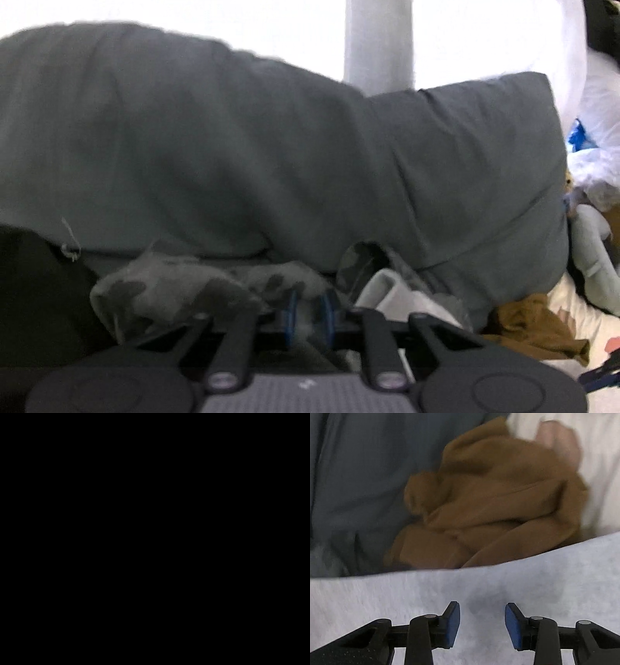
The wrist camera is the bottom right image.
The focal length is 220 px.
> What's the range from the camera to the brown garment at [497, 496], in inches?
8.7 inches
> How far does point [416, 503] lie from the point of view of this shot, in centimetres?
28.0 centimetres
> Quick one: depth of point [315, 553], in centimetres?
28.3 centimetres
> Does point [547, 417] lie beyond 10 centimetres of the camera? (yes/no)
Yes
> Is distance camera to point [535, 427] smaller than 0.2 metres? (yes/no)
No
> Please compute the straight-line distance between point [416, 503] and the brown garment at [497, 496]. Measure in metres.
0.112 metres
